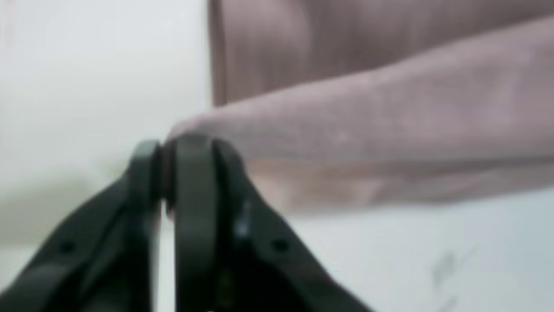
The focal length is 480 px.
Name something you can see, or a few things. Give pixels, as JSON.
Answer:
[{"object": "T-shirt", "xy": [399, 54]}]

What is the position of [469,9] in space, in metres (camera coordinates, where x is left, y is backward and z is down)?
(-0.085, -0.245, -0.066)

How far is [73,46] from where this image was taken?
27.9cm

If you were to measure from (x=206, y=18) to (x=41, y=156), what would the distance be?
0.411ft

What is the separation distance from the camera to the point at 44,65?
0.919ft

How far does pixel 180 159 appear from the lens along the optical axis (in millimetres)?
103

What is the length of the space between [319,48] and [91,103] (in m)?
0.13

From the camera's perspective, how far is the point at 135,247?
8.6cm

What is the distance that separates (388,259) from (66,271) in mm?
177

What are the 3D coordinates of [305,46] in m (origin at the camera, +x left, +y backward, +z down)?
(-0.012, -0.254, -0.054)

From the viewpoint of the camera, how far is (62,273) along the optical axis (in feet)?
0.23

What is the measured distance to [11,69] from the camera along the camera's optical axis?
11.16 inches

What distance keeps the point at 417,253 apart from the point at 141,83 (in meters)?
0.17

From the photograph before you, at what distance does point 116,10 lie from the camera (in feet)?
0.92

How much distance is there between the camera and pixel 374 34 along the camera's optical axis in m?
0.25
